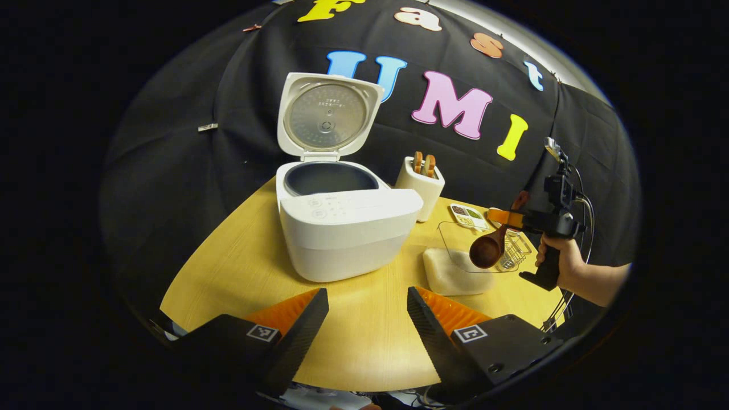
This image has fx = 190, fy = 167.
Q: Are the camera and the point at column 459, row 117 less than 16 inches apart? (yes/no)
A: no
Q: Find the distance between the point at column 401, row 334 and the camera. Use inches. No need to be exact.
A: 10 inches
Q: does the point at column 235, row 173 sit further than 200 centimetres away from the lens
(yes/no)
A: no
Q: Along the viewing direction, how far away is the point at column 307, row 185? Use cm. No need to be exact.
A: 41 centimetres
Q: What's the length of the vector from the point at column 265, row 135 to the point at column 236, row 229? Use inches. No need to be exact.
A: 20 inches
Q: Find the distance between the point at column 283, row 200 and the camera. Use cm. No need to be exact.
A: 22 centimetres
